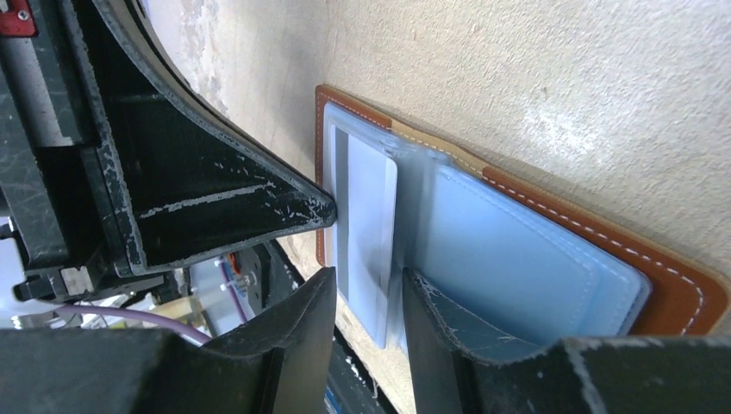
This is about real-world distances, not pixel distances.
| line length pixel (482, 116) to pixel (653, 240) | 5.2 centimeters |
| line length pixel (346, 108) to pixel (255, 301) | 25.2 centimeters |
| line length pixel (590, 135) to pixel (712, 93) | 2.2 centimeters |
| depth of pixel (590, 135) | 8.5 centimeters |
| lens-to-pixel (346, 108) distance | 15.6 centimeters |
